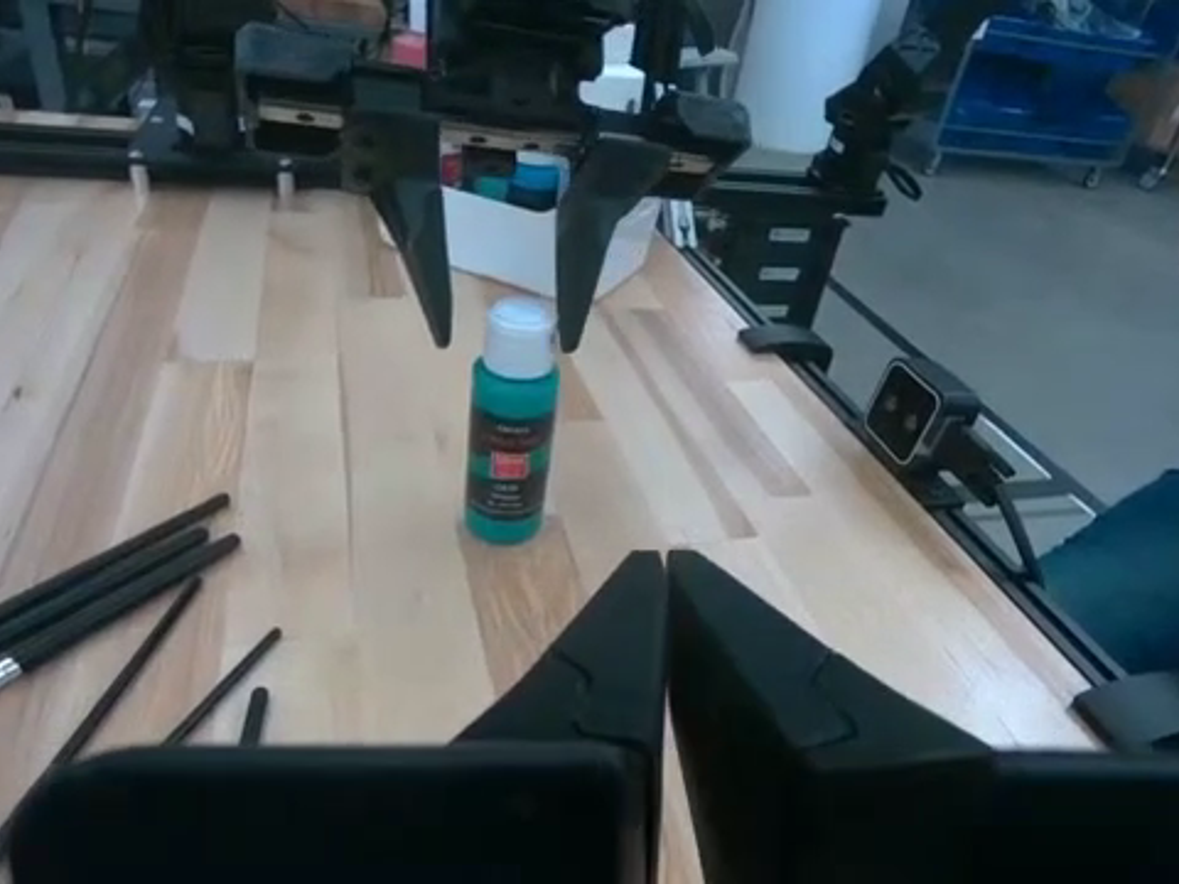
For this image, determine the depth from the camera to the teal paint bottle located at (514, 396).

approximately 29.4 cm

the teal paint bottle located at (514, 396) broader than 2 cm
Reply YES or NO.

YES

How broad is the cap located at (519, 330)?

approximately 2.3 cm

